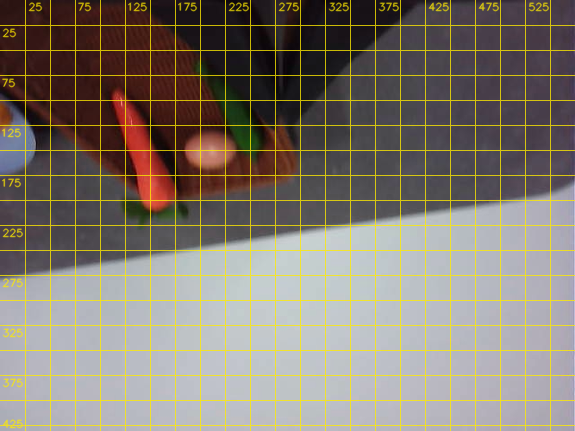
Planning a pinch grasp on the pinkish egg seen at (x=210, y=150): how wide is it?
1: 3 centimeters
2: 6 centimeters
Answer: 2
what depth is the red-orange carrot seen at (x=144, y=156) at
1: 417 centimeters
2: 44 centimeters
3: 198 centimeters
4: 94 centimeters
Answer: 2
